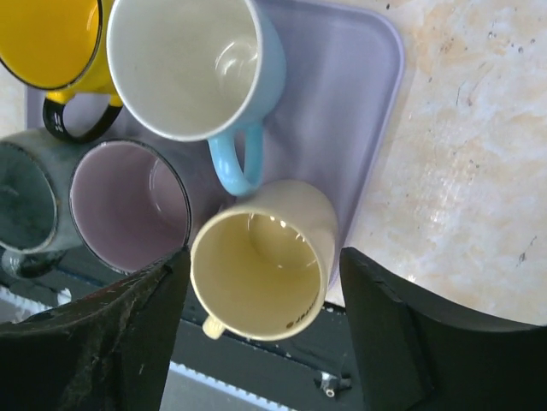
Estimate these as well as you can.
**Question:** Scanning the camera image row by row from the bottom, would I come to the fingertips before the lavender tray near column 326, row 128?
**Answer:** Yes.

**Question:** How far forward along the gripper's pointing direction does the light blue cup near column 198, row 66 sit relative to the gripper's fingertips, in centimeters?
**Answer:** 13.9 centimeters.

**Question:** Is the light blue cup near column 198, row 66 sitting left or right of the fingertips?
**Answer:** Left.

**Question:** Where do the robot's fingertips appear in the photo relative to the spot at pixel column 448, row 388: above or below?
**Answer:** Above.

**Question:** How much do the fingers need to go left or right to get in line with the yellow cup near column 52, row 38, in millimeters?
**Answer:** 155 millimeters to the left.

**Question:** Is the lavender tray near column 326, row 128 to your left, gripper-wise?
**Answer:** No.

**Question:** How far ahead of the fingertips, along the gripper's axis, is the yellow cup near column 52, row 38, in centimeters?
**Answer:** 16.7 centimeters.

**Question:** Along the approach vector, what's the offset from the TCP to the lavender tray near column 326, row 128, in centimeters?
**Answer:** 12.5 centimeters.

